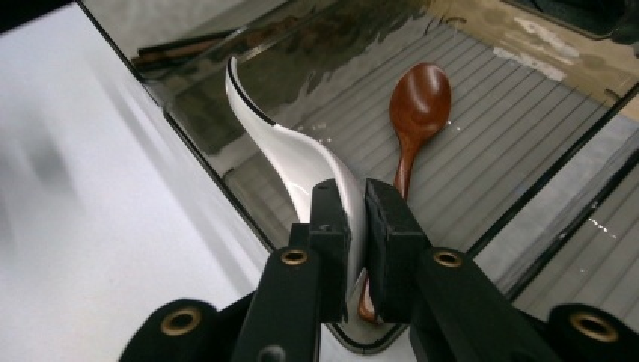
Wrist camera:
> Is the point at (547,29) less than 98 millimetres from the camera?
No
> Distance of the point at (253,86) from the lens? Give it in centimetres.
21.9 centimetres
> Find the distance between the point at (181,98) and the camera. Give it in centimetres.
18.8 centimetres
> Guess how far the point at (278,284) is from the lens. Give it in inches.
2.4 inches
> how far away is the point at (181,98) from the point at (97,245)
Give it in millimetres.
118 millimetres
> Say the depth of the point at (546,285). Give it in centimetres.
17.3 centimetres
